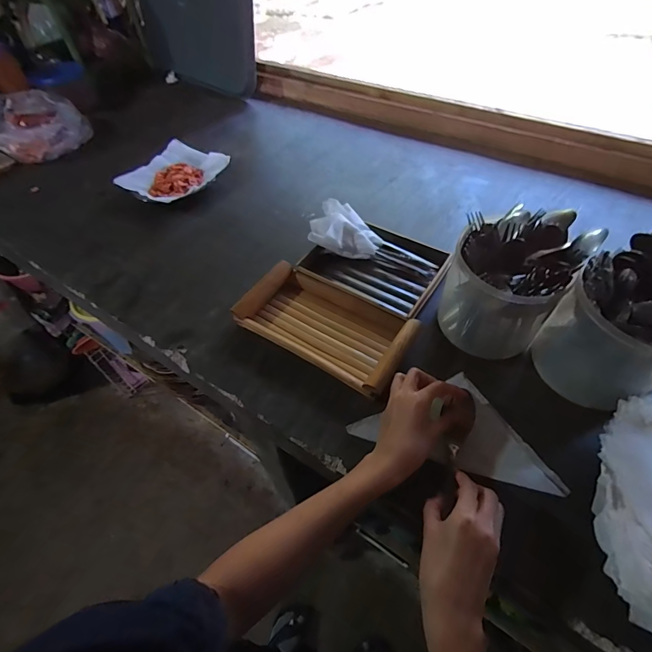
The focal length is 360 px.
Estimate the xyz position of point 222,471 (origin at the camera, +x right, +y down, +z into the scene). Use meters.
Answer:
(-0.408, 0.570, 1.431)

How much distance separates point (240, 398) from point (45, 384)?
1.558 m

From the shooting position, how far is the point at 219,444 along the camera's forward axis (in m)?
1.440

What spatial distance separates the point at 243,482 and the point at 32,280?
1.052 meters

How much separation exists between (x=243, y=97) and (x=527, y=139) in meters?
0.752

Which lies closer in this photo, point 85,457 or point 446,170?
point 446,170

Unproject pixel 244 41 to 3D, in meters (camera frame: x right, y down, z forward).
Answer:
(-0.219, -0.762, 0.975)

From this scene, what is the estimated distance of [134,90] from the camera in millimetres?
1153

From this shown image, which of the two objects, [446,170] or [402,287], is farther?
[446,170]

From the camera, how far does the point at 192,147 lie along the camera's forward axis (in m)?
0.851

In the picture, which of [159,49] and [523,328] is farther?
[159,49]

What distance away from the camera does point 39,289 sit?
1.299 meters

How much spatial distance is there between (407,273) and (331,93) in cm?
70.0

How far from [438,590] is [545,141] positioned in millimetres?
872

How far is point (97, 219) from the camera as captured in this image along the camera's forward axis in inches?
30.29

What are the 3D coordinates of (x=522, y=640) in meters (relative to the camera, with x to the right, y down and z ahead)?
(0.377, 0.604, 0.701)

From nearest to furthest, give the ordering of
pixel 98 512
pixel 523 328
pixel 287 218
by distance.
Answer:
pixel 523 328 → pixel 287 218 → pixel 98 512

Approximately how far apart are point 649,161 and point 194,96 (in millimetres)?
1226

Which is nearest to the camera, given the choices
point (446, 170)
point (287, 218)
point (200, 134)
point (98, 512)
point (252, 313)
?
point (252, 313)

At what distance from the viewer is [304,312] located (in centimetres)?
56.4

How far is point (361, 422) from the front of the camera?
1.474 feet

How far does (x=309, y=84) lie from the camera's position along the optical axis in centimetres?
101.2

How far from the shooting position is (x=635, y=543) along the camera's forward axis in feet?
1.073
